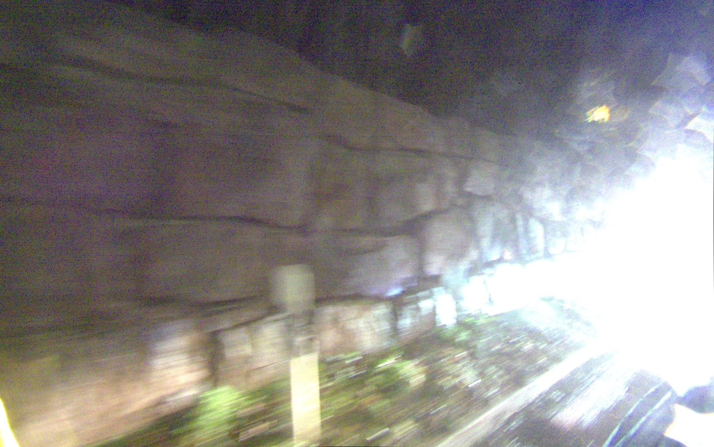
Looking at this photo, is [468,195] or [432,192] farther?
[468,195]

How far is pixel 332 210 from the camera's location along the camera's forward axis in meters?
3.14

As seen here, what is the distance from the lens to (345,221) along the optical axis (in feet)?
10.5

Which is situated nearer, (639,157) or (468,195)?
(468,195)

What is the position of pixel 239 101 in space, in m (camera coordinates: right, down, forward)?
(-0.78, -0.78, 2.56)

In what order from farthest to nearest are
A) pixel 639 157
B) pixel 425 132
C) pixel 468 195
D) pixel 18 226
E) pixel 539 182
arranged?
pixel 639 157, pixel 539 182, pixel 468 195, pixel 425 132, pixel 18 226

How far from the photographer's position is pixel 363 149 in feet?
11.5

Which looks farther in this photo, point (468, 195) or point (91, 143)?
point (468, 195)

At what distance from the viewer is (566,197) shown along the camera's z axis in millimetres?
6543

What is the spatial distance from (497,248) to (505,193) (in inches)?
31.9

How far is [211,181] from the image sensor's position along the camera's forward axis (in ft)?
8.11

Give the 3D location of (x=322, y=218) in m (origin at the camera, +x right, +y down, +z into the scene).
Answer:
(-0.25, -0.01, 3.07)

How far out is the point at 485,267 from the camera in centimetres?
465

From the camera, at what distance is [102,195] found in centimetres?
208

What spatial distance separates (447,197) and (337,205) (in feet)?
5.13

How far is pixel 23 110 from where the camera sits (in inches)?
72.9

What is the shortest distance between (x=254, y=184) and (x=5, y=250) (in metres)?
1.34

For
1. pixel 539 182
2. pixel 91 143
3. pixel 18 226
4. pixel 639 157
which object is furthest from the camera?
pixel 639 157

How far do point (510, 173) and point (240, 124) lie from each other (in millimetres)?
3968

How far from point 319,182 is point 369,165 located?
21.6 inches

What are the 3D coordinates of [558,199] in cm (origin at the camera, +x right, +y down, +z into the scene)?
(357, -33, 640)

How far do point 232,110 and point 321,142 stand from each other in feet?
2.57

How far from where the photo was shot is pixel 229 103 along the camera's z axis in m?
2.54
